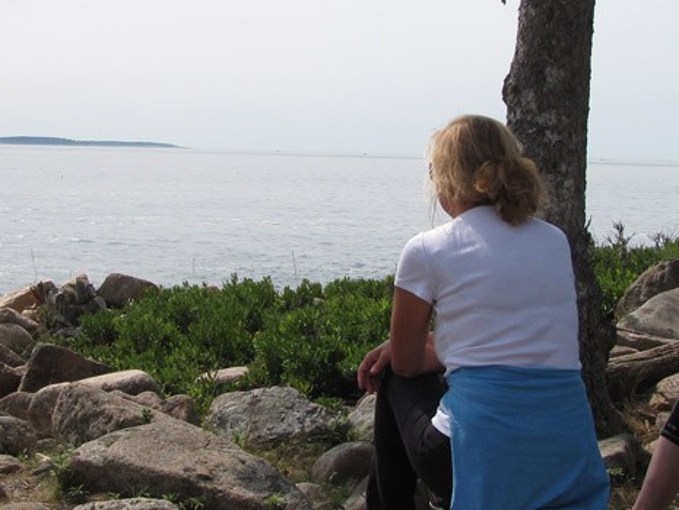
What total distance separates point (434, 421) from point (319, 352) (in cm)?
425

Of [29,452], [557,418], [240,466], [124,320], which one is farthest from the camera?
[124,320]

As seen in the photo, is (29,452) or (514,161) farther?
(29,452)

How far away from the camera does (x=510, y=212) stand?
4.76m

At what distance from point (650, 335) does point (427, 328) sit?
4.84m

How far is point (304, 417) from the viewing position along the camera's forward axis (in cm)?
747

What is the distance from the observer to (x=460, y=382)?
4665mm

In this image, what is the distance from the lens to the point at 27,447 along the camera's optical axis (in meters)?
7.02

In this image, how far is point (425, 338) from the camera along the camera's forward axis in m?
4.92

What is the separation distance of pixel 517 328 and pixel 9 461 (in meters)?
2.96

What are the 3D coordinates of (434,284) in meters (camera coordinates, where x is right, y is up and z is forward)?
(0.32, -0.10, 4.75)

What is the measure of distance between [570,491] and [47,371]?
204 inches

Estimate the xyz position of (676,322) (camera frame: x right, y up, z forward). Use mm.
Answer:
(2339, -473, 9851)

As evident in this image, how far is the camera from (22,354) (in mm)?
11572

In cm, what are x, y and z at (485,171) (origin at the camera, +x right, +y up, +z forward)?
(49, 28, 477)

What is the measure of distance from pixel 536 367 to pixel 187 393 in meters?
4.51

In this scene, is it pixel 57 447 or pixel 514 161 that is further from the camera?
pixel 57 447

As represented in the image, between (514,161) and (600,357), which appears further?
(600,357)

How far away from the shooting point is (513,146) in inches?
191

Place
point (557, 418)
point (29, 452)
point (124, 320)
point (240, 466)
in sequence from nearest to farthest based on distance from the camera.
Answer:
1. point (557, 418)
2. point (240, 466)
3. point (29, 452)
4. point (124, 320)

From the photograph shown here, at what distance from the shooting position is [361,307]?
420 inches

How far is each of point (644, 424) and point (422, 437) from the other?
10.6 feet

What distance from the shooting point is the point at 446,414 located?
4686 millimetres
